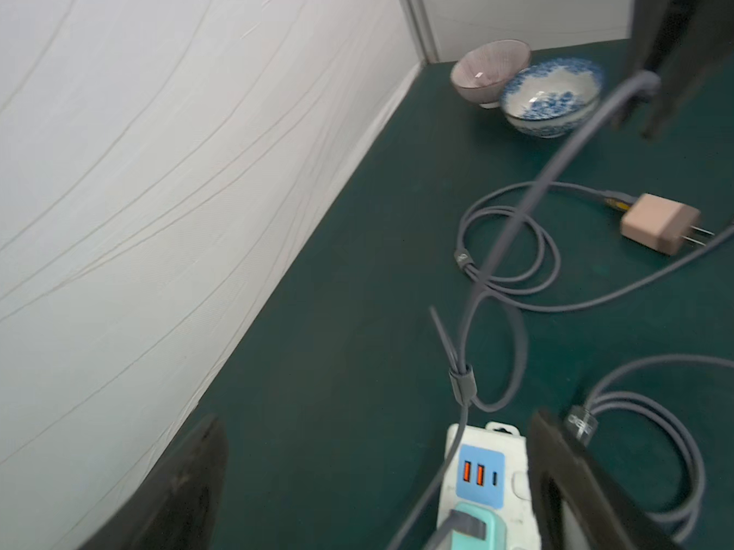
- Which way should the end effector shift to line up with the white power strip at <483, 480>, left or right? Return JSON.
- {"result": "right"}
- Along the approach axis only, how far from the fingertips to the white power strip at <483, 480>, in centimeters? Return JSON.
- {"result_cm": 10.2}
